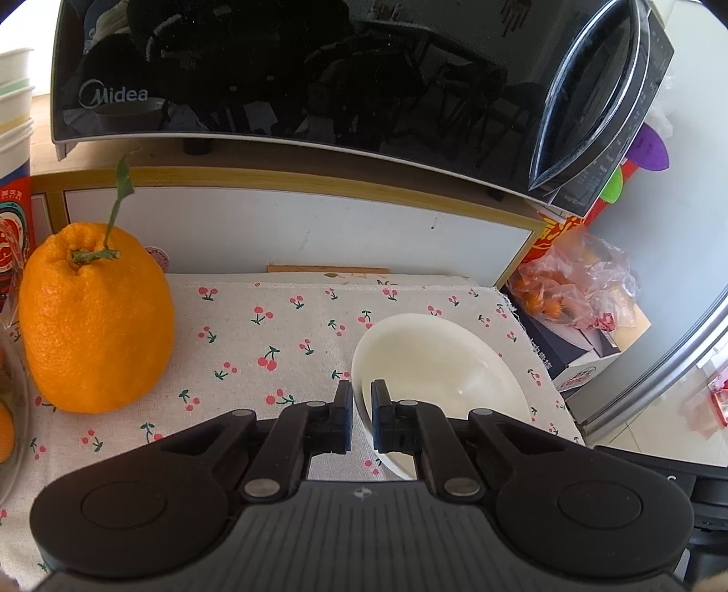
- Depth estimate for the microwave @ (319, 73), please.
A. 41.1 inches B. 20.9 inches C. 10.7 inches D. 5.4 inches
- D
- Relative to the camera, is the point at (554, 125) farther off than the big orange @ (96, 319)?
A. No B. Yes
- B
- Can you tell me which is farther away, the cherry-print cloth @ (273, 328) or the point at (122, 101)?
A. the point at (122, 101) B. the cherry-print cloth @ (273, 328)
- B
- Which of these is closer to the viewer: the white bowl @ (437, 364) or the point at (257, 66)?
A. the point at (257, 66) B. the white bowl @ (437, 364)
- A
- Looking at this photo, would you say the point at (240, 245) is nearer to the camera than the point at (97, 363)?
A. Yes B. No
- B
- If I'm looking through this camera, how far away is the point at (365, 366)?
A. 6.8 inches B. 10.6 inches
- A
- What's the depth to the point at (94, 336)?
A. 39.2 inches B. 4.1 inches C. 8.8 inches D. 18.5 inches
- B
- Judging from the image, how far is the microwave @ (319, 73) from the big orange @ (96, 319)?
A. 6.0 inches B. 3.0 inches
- A
